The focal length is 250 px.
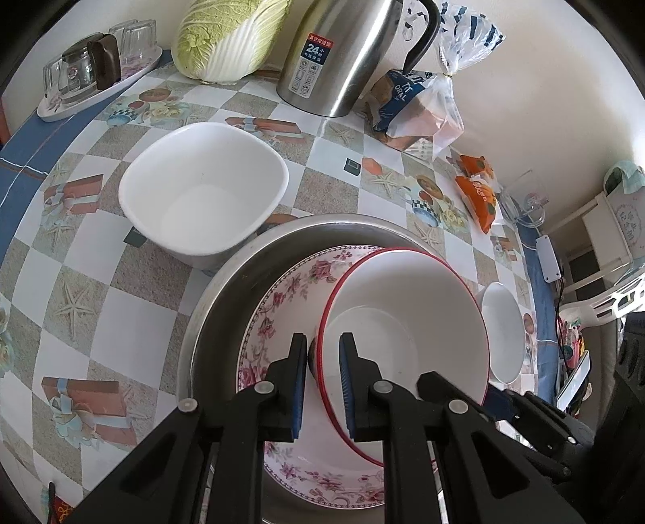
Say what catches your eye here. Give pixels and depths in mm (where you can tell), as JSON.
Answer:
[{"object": "red-rimmed white bowl", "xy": [403, 322], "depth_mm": 166}, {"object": "napa cabbage", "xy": [229, 36]}, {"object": "steel thermos jug", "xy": [343, 53]}, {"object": "square white bowl", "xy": [201, 189], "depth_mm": 201}, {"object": "round white bowl", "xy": [503, 330], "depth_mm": 245}, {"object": "steel basin", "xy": [226, 282], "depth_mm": 125}]

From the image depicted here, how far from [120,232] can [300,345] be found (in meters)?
0.186

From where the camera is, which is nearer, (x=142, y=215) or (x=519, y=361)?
(x=142, y=215)

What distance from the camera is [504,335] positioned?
0.796 feet

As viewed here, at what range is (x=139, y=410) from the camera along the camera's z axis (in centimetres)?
12.4

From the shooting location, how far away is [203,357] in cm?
11.0

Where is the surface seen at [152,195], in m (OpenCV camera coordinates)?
(-0.131, -0.063, 0.152)

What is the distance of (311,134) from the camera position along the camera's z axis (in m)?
0.278

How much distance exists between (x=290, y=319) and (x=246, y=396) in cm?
8.0

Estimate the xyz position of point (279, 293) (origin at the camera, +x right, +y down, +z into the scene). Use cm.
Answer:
(-2.4, 0.9, 14.0)

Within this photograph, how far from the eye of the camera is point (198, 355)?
10.8cm

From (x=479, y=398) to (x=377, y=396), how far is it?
9.3 centimetres

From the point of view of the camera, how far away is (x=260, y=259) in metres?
0.138

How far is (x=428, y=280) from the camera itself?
0.463ft

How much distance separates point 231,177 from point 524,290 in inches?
20.09

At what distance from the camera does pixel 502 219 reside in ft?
1.162

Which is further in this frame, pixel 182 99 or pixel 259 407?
pixel 182 99
